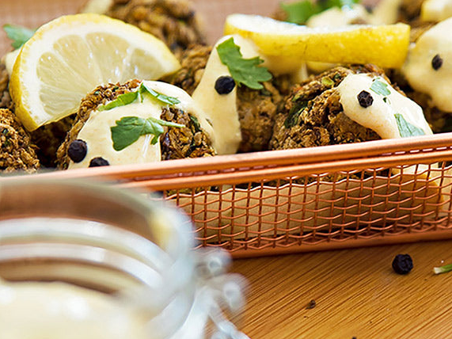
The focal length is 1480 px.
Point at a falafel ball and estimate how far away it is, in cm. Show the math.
Position in the image: (346, 110)
Opposite edges: (275, 117), (419, 107)
Size in pixels = √((419 − 275)² + (117 − 107)²) = 144 px
True size ≈ 3.7 cm
Depth = focal length × true size ÷ size in pixels = 1480 × 3.7 ÷ 144 = 38.0 cm
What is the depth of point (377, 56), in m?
0.403
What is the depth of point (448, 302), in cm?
38.2
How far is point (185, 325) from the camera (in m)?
0.311
